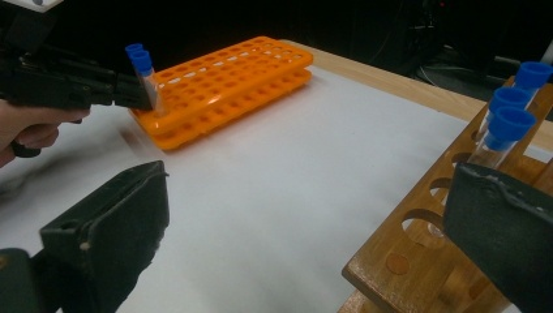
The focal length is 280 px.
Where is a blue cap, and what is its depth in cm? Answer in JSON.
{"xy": [535, 72], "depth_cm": 17.1}
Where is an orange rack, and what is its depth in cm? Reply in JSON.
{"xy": [215, 88], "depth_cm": 34.3}
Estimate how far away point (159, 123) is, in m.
0.296
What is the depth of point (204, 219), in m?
0.256
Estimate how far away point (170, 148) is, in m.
0.316
